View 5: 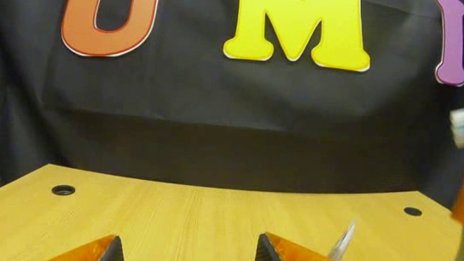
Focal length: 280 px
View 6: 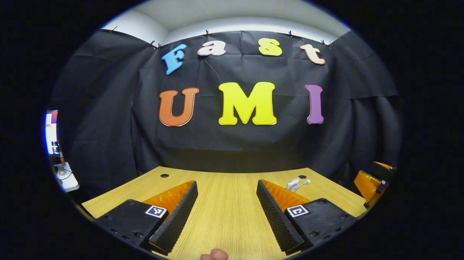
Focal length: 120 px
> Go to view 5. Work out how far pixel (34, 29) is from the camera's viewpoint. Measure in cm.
50.7
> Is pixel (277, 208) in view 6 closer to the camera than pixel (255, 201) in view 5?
Yes
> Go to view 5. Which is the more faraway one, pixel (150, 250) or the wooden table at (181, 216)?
wooden table at (181, 216)
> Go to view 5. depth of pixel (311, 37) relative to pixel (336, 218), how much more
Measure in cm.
8.4
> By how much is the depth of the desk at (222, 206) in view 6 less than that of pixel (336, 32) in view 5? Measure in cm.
22.5
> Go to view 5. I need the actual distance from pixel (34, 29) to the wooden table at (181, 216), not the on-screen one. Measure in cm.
61.8
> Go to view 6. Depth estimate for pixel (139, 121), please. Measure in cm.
59.5
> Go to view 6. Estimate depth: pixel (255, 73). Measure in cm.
55.7
